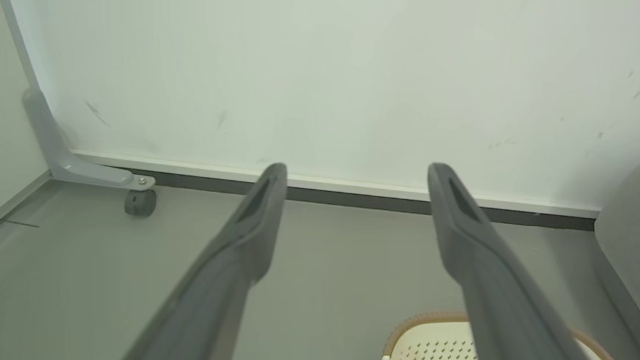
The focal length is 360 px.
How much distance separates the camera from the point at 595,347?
16.58 inches

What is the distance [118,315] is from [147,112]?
1.263ft

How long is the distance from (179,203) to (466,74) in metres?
0.653

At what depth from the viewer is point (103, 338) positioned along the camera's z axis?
57.8cm

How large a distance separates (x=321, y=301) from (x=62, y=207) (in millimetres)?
583

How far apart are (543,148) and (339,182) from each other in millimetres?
433

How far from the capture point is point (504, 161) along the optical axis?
704 millimetres

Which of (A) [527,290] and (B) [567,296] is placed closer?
(A) [527,290]

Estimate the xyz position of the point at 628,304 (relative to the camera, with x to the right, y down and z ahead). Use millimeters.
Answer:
(518, 211, 536)

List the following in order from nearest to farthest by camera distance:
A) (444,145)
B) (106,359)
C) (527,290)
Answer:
(527,290), (106,359), (444,145)

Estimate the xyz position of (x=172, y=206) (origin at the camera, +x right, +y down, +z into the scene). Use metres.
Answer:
(-0.313, 0.056, 0.798)

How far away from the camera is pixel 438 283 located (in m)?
0.671

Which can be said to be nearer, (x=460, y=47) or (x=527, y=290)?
(x=527, y=290)

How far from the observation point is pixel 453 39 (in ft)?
1.910

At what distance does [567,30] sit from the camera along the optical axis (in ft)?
1.786

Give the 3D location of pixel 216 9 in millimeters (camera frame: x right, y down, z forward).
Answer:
(-176, -295, 612)

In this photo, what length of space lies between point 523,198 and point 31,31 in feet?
3.407

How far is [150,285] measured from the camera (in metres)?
0.654

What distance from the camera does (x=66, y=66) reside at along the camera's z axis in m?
0.710

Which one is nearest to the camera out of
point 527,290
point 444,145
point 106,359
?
point 527,290

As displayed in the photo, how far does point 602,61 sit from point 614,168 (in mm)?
253

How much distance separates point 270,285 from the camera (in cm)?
66.0
